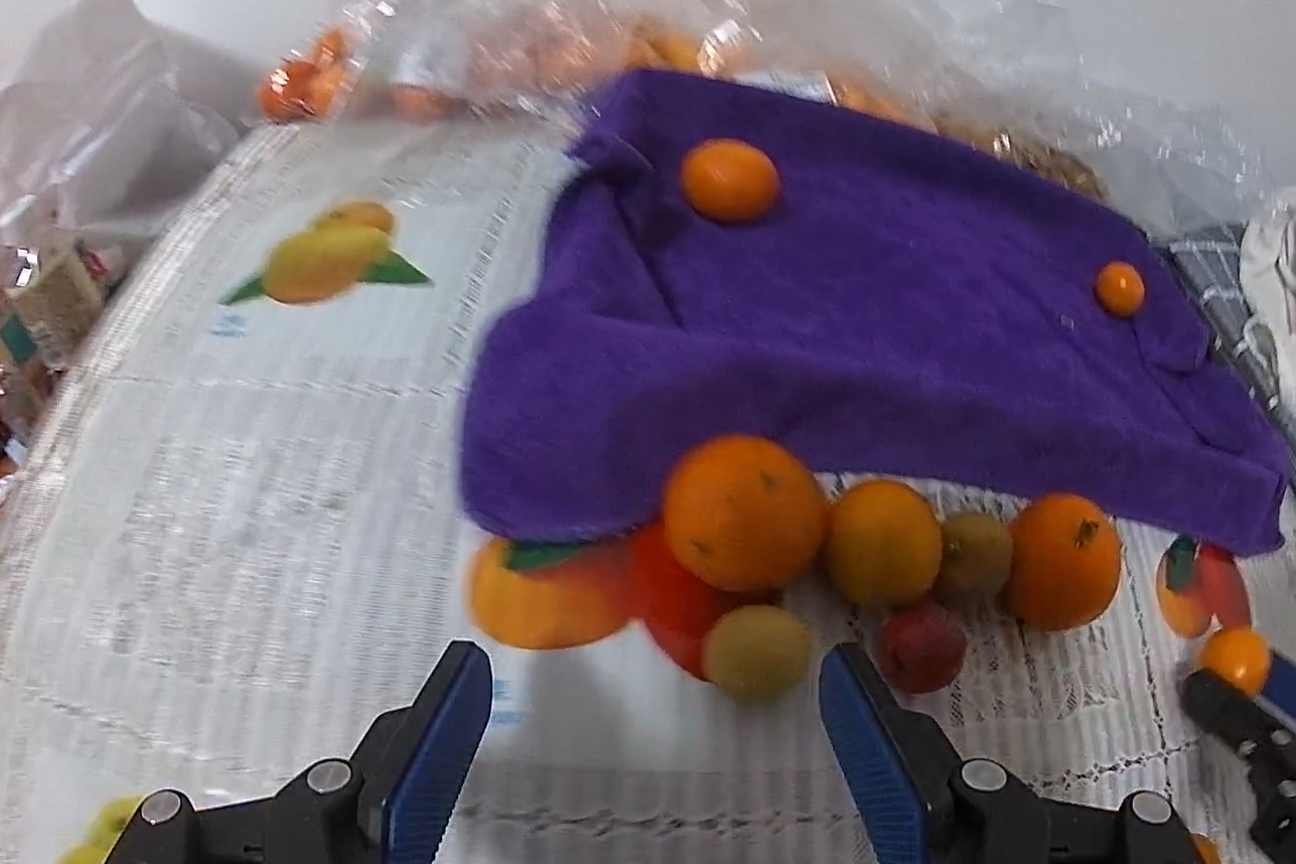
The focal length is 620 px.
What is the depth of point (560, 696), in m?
0.141
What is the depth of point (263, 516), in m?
0.152
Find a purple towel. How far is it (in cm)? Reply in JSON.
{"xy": [908, 320], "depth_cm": 22.6}
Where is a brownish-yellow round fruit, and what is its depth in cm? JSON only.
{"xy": [757, 648], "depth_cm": 13.8}
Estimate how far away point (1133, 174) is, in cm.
32.0
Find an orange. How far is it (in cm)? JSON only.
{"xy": [746, 511], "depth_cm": 14.2}
